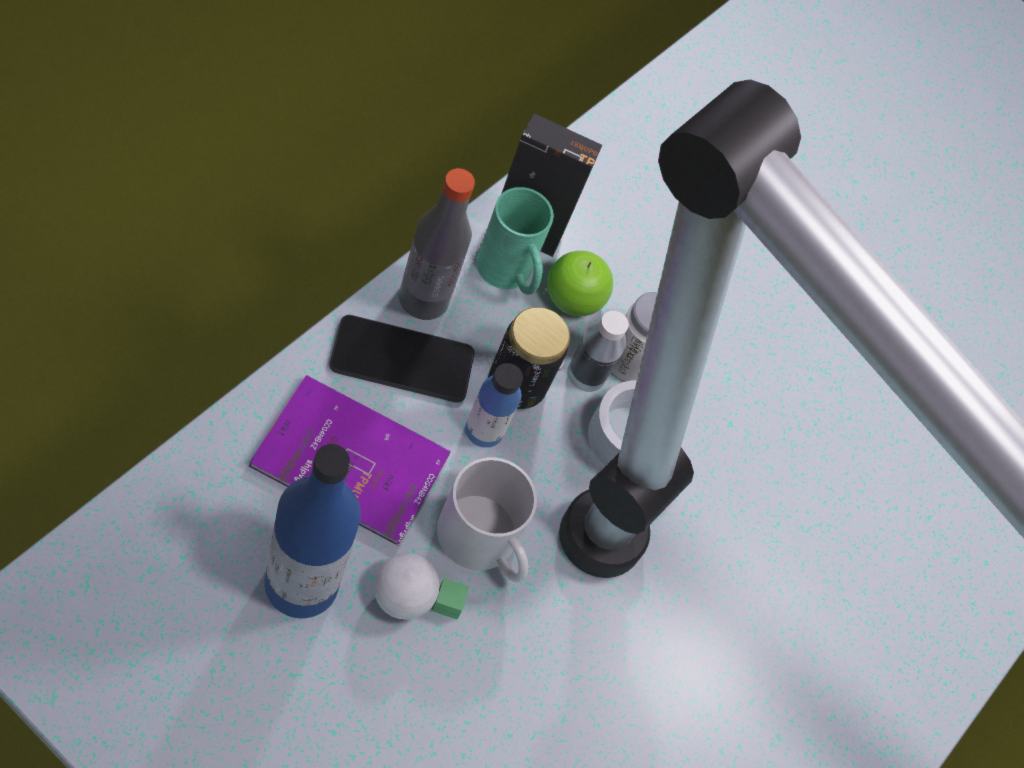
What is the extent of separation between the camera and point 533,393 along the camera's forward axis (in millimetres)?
1555

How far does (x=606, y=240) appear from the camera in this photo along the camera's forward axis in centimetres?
173.0

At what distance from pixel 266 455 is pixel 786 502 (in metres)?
0.590

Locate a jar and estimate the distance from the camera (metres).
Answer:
[534, 351], 1.491 metres

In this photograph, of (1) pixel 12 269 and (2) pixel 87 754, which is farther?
(1) pixel 12 269

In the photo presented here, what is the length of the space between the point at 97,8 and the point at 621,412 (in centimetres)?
176.7

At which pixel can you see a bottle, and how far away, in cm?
[598,352], 154.9 cm

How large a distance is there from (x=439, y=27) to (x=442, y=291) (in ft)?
5.289

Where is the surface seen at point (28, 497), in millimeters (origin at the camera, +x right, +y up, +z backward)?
(-809, -190, -2356)

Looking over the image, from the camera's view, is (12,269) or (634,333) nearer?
(634,333)

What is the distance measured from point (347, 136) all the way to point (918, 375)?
2007mm

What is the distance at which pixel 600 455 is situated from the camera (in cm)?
157.6

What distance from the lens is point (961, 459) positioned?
1.019 metres

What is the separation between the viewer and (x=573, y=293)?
1613 mm

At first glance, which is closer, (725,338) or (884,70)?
(725,338)

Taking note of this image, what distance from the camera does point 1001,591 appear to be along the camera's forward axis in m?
1.616

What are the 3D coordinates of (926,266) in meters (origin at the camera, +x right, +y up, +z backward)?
(0.536, 0.152, -1.821)

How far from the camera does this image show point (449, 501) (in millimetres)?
1435

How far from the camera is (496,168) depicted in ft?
9.484
